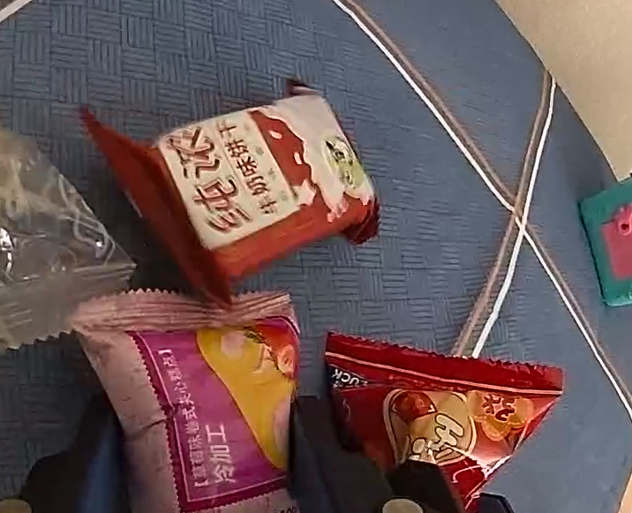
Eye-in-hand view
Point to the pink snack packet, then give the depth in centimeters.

(227,497), 10.0 centimetres

